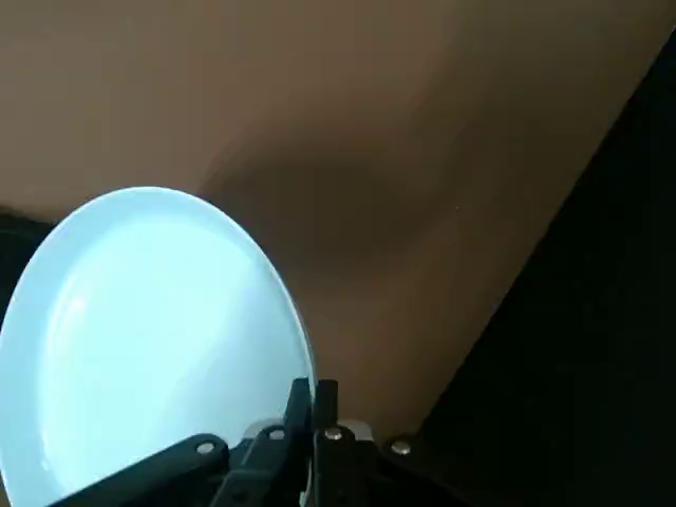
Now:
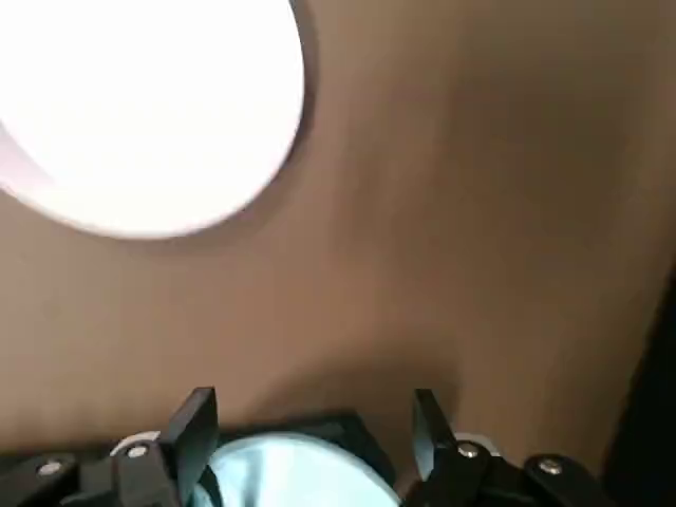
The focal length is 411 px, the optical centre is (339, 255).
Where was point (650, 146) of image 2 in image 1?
[550, 99]
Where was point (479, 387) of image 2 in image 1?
[325, 282]
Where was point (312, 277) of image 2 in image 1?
[155, 83]
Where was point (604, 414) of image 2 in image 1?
[447, 358]
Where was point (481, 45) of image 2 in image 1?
out of view
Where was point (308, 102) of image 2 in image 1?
out of view
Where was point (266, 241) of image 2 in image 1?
[104, 15]
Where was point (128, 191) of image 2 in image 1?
out of view
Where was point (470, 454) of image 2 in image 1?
on the gripper
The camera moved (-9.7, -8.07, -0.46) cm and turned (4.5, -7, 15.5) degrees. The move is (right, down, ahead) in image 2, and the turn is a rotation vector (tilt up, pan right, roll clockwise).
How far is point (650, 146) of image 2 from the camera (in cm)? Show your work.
Match in image 1: (550, 99)
Lens distortion: small
Without the rotation = (550, 99) rotated by (-4.5, 7, -15.5) degrees = (561, 67)
Parallax in x = 561 - 650 = -89 px
Pixels from centre = 561 - 339 = 222 px
Depth = (focal length · move right - pixels from centre · move ahead) / parallax = (411 · (-9.7) - 222 · (-0.46)) / (-89) = (-3986.7 - (-102.12)) / (-89) = -3884.58 / (-89) = 43.6 cm
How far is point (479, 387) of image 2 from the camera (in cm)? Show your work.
Match in image 1: (325, 282)
Lens distortion: small
Without the rotation = (325, 282) rotated by (-4.5, 7, -15.5) degrees = (387, 310)
Parallax in x = 387 - 479 = -92 px
Pixels from centre = 387 - 339 = 48 px
Depth = (focal length · move right - pixels from centre · move ahead) / parallax = (411 · (-9.7) - 48 · (-0.46)) / (-92) = (-3986.7 - (-22.08)) / (-92) = -3964.62 / (-92) = 43.1 cm
